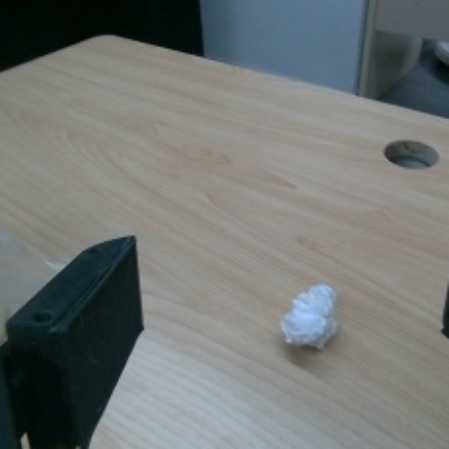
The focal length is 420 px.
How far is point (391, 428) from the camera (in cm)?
21.5
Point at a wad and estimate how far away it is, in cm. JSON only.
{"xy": [310, 317], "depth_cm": 23.2}
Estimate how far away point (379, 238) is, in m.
0.316
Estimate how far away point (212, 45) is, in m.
1.801
